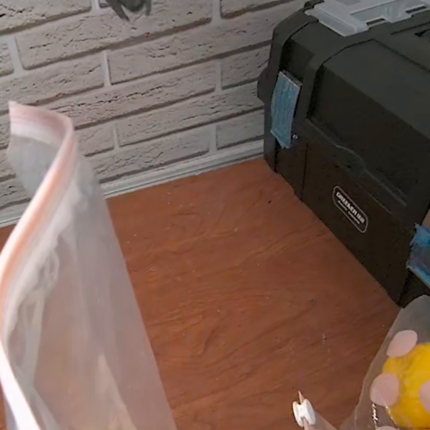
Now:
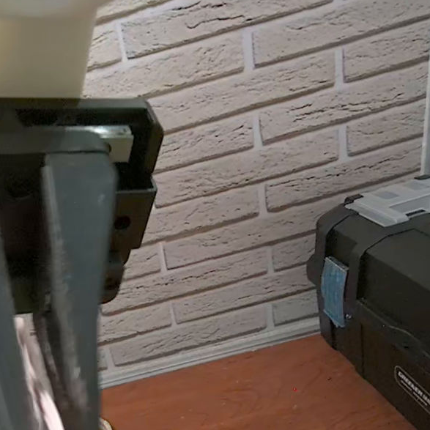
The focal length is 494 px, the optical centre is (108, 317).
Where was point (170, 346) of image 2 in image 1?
[112, 170]
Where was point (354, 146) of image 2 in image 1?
out of view
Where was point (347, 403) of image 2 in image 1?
[286, 225]
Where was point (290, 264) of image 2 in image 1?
[239, 81]
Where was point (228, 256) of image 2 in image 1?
[175, 70]
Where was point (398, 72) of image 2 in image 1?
out of view
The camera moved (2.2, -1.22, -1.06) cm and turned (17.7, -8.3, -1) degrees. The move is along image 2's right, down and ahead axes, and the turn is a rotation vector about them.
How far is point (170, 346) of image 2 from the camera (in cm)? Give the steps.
Match in image 1: (112, 170)
Lens distortion: small, but non-square pixels can throw off triangulation
Depth by eye ≈ 78.4 cm
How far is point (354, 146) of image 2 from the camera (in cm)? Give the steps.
Match in image 1: out of view, so can't triangulate
Depth by eye ≈ 67.5 cm
